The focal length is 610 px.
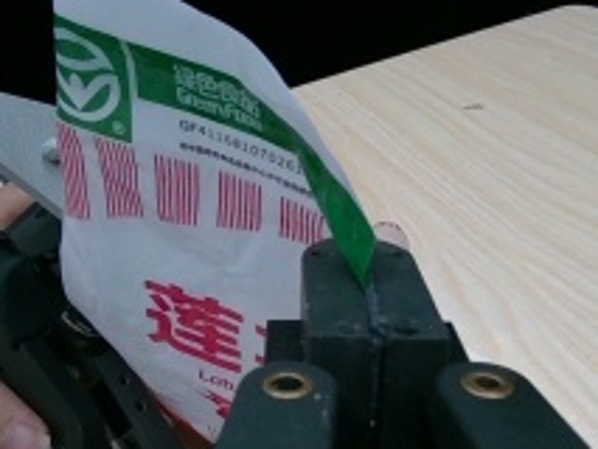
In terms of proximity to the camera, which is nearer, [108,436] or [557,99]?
[108,436]

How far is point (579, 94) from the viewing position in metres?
0.45

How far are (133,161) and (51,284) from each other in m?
0.09

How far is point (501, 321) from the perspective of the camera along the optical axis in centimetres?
28.8

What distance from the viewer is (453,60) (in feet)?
1.70

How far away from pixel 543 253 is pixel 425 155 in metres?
0.11

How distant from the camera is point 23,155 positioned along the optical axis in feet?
0.49

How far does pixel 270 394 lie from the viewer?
2.74 inches

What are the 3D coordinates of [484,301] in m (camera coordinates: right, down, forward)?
(0.091, 0.038, 0.299)

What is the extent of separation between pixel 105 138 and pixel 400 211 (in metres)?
0.27

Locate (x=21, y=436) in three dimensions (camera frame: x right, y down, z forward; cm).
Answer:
(-8.9, 6.8, 19.1)

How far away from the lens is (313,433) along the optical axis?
0.06 metres

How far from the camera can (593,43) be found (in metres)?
0.52

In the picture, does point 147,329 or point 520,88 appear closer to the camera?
point 147,329

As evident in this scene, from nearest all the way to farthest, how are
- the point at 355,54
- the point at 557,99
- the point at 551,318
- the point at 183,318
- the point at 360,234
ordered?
the point at 360,234, the point at 183,318, the point at 551,318, the point at 557,99, the point at 355,54

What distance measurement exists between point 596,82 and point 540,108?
6.1 centimetres

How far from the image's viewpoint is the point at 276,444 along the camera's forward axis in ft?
0.20
